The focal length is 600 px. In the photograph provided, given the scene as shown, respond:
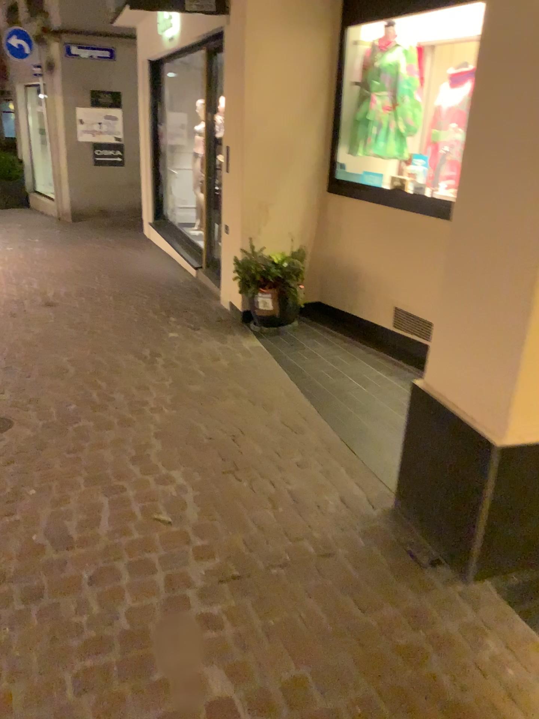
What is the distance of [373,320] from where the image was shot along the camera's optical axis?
4422mm

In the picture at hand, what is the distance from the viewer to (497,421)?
177 centimetres

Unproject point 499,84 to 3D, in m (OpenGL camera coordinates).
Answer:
(0.64, 0.74, -1.65)

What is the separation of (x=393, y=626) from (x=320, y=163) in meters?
3.68

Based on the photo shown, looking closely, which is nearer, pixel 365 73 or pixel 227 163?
pixel 365 73

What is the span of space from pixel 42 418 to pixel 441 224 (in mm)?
2585

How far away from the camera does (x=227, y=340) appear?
14.4ft

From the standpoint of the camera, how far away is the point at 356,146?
4340 mm

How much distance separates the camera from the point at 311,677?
1578 mm

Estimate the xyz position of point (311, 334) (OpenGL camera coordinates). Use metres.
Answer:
(0.33, 0.13, -4.52)

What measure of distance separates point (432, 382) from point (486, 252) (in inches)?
19.1

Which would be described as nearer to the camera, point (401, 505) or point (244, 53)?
point (401, 505)

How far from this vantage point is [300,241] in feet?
15.8

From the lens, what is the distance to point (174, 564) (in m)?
2.02

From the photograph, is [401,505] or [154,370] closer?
[401,505]

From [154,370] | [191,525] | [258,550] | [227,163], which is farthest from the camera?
[227,163]

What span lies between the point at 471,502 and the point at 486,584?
0.91 ft

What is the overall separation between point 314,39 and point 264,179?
1041mm

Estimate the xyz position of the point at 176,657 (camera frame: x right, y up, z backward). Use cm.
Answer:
(-25, -84, -164)

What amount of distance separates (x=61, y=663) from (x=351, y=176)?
377 centimetres

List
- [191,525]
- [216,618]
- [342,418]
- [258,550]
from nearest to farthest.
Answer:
[216,618] < [258,550] < [191,525] < [342,418]

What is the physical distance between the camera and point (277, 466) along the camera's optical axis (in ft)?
8.72

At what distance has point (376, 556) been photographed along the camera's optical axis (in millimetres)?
2061
